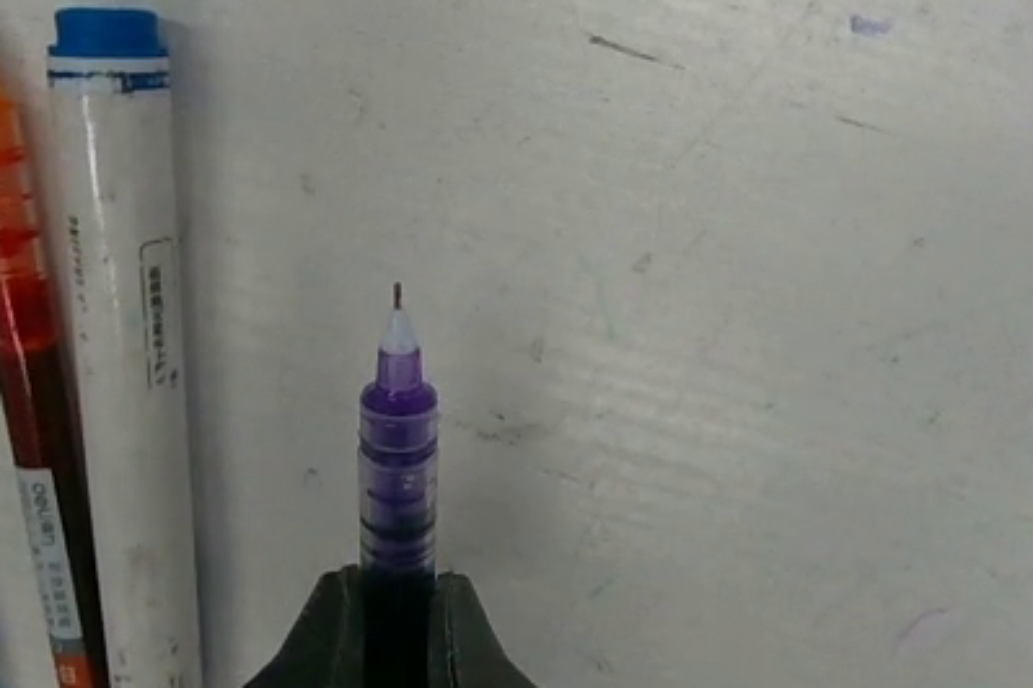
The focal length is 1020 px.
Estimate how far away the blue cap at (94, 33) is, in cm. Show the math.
Physical size ≈ 1.2 cm
Edges: (58, 33), (159, 33)
Size in the image = 159 − 58 = 101 px
Depth = focal length × physical size ÷ size in the image = 1020 × 1.2 ÷ 101 = 12.1 cm
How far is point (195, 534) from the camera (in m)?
0.163
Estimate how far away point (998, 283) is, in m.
0.148
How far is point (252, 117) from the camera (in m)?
0.140
